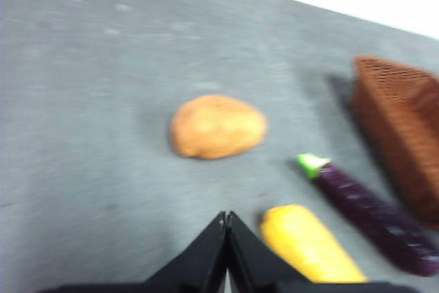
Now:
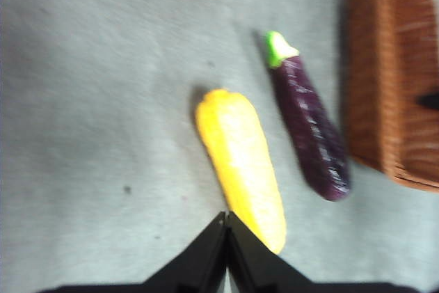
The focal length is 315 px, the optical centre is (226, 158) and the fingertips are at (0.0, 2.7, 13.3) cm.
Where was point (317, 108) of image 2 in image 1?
[367, 194]
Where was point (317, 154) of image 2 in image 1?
[387, 233]
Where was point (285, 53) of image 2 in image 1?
[318, 164]
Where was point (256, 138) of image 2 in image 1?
[319, 234]
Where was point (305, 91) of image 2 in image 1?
[348, 185]
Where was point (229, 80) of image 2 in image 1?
[281, 200]
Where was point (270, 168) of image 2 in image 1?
[344, 257]
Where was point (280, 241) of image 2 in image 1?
out of view
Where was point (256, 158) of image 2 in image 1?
[326, 251]
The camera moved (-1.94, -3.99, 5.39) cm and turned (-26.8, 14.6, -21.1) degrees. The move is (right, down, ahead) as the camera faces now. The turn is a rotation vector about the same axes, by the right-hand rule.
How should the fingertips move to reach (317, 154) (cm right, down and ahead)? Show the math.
In image 1: (387, 233)
Lens distortion: small
Corrected for the turn = (387, 233) rotated by (26.8, -14.6, 21.1) degrees = (286, 119)
Parallax in y = 119 − 154 = -35 px
Pixels from centre = 119 − 158 = -39 px
Depth = (focal length × move down − pixels from centre × move ahead) ÷ parallax = (315 × (-3.99) − (-39) × 5.39) ÷ (-35) = (-1256.85 − (-210.21)) ÷ (-35) = -1046.64 ÷ (-35) = 29.9 cm
Right of the camera = (x − centre x) × depth ÷ focal length = (317 − 226) × 29.9 ÷ 315 = 8.6 cm
Down from the camera = (y − centre y) × depth ÷ focal length = (154 − 158) × 29.9 ÷ 315 = -0.4 cm
Offset = (right, down, depth) − fingertips = (8.6, -0.4, 29.9) − (0.0, 2.7, 13.3) = (8.6, -3.1, 16.6) cm
If I closed now, would that point be between the fingertips? no
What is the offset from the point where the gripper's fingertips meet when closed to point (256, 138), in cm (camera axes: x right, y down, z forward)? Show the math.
In image 1: (319, 234)
Lens distortion: small
Corrected for the turn = (319, 234) rotated by (26.8, -14.6, 21.1) degrees = (231, 99)
Parallax in y = 99 − 138 = -39 px
Pixels from centre = 99 − 158 = -59 px
Depth = (focal length × move down − pixels from centre × move ahead) ÷ parallax = (315 × (-3.99) − (-59) × 5.39) ÷ (-39) = (-1256.85 − (-318.01)) ÷ (-39) = -938.84 ÷ (-39) = 24.1 cm
Right of the camera = (x − centre x) × depth ÷ focal length = (256 − 226) × 24.1 ÷ 315 = 2.3 cm
Down from the camera = (y − centre y) × depth ÷ focal length = (138 − 158) × 24.1 ÷ 315 = -1.5 cm
Offset = (right, down, depth) − fingertips = (2.3, -1.5, 24.1) − (0.0, 2.7, 13.3) = (2.3, -4.2, 10.8) cm
If I closed now, would that point be between the fingertips? no
